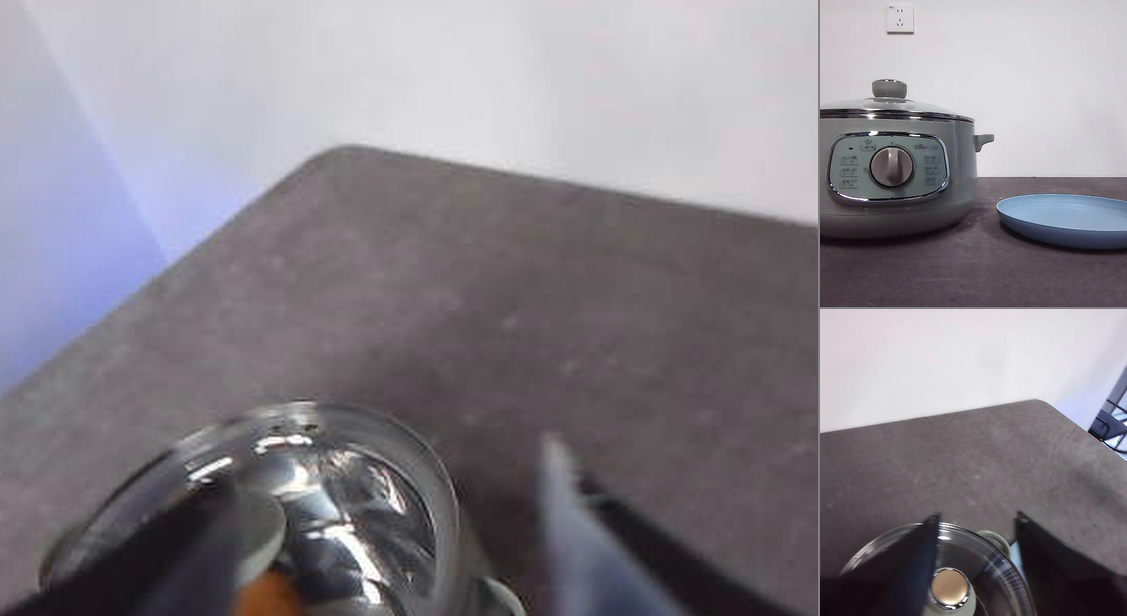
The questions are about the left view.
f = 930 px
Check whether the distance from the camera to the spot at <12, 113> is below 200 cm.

yes

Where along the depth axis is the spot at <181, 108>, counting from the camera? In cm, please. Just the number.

131.3

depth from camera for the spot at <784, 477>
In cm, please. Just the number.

59.8

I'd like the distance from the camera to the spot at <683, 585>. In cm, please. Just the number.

9.5

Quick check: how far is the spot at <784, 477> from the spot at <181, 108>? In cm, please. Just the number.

98.6

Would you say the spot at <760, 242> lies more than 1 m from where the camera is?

no

